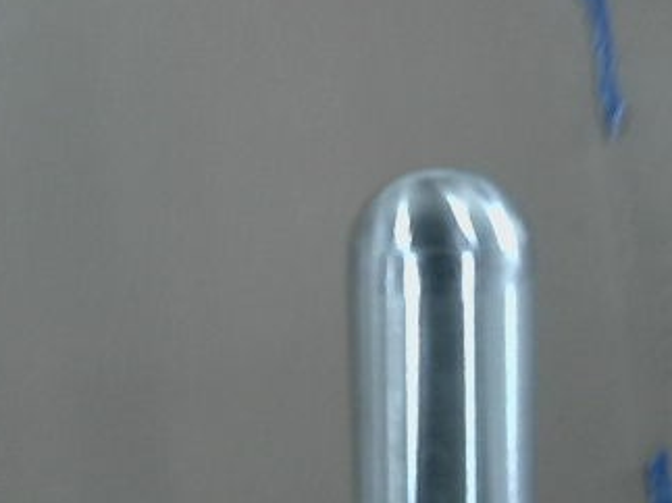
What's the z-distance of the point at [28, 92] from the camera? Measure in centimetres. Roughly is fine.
38
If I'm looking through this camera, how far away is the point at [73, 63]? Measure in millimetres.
379
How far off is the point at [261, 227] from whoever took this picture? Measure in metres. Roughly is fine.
0.35
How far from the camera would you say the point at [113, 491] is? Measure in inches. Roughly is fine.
13
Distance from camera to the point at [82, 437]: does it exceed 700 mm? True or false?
False.
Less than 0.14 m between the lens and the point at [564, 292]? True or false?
False.
